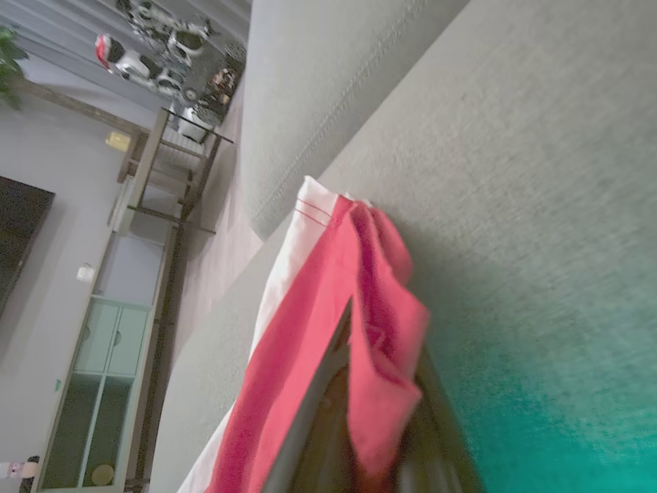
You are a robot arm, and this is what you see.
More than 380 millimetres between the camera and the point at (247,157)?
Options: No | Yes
Yes
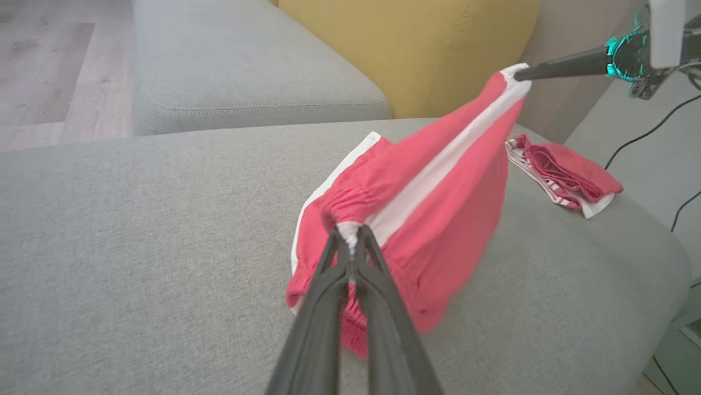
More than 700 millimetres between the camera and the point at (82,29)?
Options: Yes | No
Yes
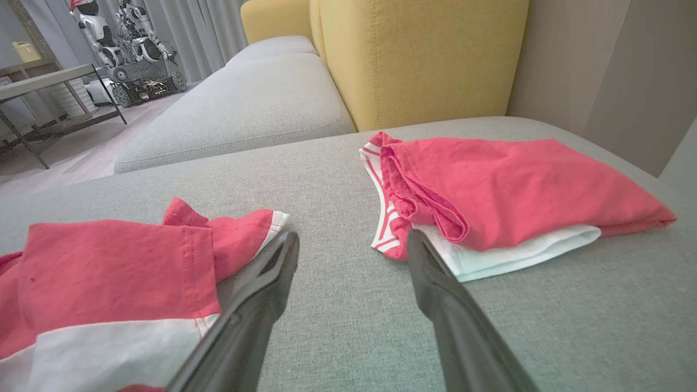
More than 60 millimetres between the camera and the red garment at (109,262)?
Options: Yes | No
Yes
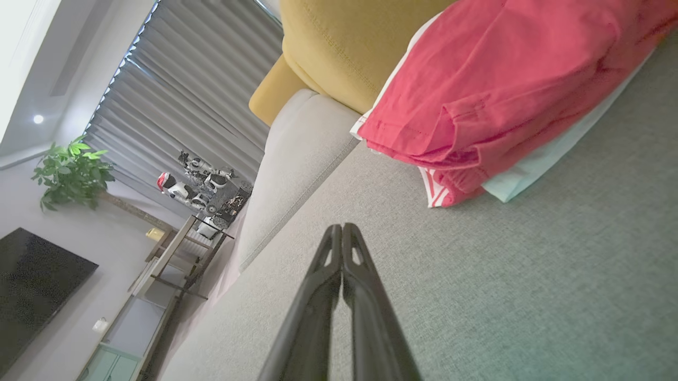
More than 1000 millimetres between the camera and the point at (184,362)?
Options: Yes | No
No
